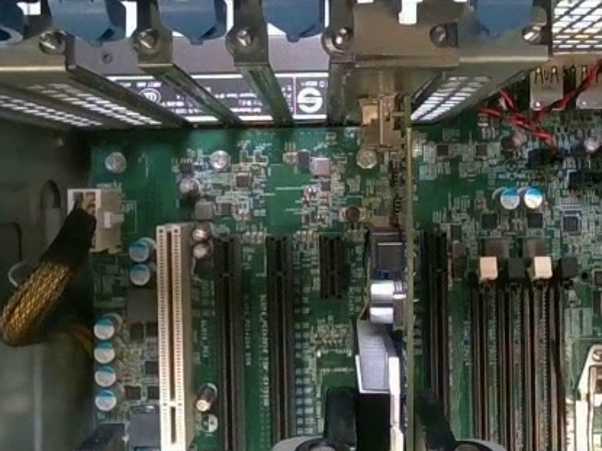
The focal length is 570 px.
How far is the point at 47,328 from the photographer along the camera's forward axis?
21.0cm

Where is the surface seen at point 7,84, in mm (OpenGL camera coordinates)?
(-67, 32, -133)

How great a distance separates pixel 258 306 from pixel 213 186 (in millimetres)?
52

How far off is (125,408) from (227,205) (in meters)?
0.090

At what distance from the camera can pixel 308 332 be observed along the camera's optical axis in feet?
0.765

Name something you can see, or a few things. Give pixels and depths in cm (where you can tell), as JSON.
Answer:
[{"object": "gpu", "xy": [379, 331]}, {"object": "white connector", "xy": [174, 331], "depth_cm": 22.4}]

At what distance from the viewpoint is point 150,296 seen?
23.1 centimetres

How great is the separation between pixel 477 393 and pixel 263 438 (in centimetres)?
8.8

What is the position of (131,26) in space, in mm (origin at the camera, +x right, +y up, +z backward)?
(-35, 42, -119)

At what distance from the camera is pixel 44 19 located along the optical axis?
0.390 ft

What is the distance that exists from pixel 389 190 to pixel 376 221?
0.013 metres

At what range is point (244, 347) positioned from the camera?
0.766 feet

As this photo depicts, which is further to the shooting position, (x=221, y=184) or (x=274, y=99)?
(x=221, y=184)

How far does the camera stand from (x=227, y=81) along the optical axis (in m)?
0.144

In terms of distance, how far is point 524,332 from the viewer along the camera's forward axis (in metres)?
0.227

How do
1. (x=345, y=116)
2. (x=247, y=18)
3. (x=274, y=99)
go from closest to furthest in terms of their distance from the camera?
(x=247, y=18)
(x=274, y=99)
(x=345, y=116)

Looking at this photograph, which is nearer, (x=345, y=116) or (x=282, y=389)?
(x=345, y=116)

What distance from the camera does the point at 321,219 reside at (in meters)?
0.231
